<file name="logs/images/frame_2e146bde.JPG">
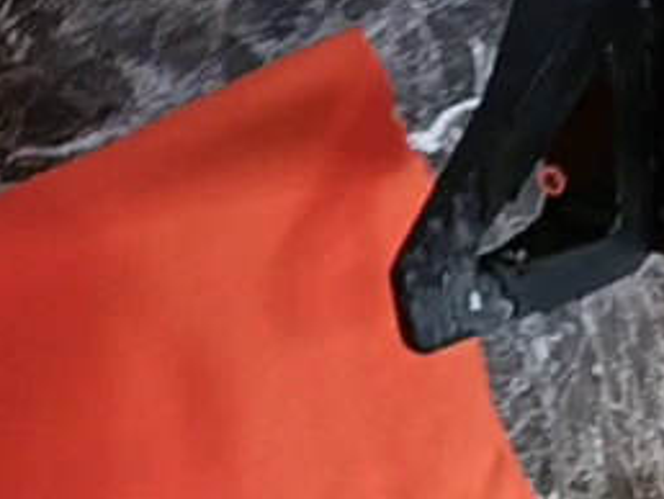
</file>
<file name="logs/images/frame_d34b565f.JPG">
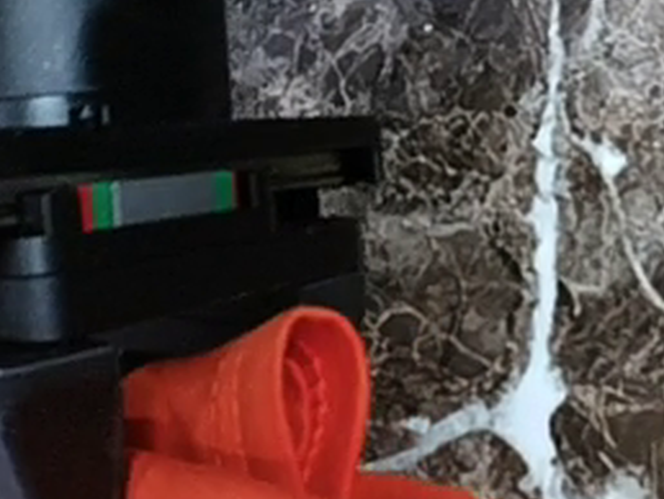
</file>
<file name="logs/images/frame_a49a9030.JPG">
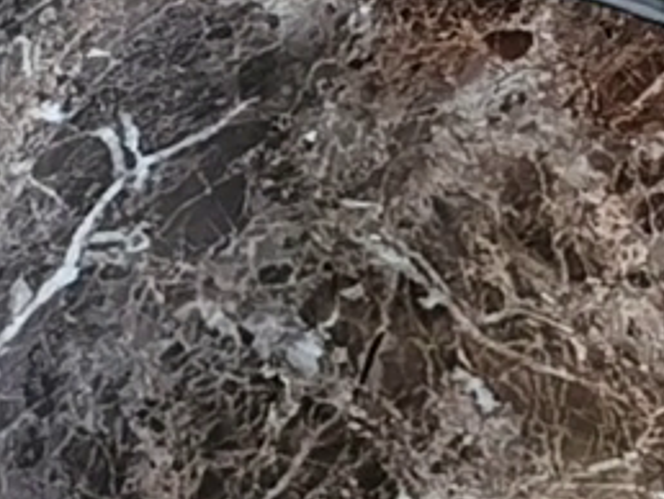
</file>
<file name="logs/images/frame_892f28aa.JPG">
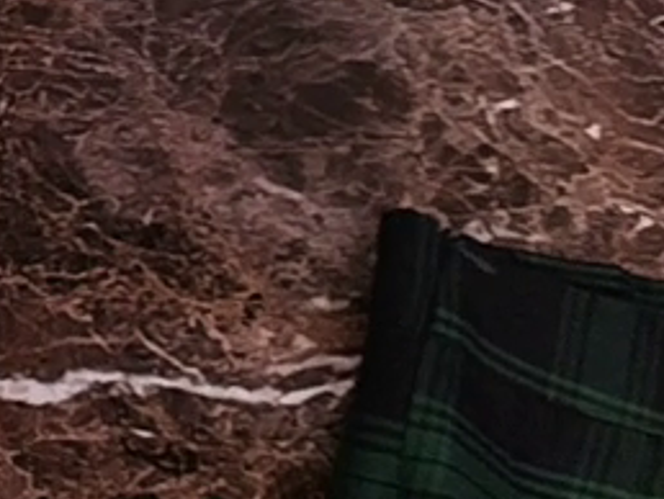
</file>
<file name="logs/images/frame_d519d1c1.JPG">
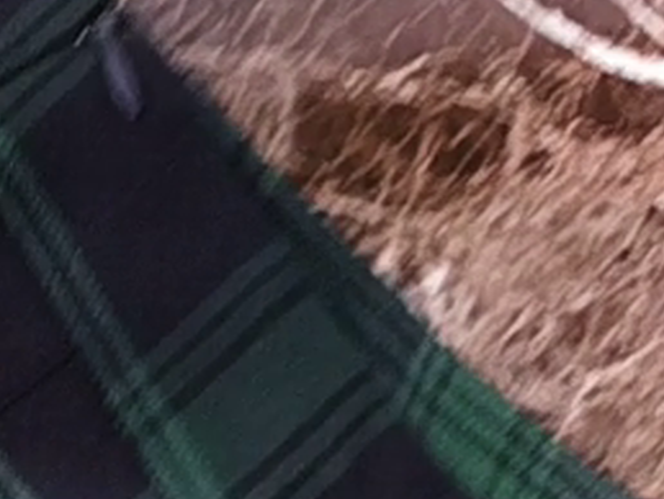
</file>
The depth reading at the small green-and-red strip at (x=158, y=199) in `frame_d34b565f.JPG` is 116 mm.
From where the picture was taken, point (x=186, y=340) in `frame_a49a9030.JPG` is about 260 mm away.
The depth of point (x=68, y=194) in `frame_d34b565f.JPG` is 105 mm.
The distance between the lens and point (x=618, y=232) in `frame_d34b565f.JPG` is 178 mm.
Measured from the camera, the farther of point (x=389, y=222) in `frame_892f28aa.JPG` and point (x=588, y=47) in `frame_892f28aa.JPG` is point (x=588, y=47) in `frame_892f28aa.JPG`.
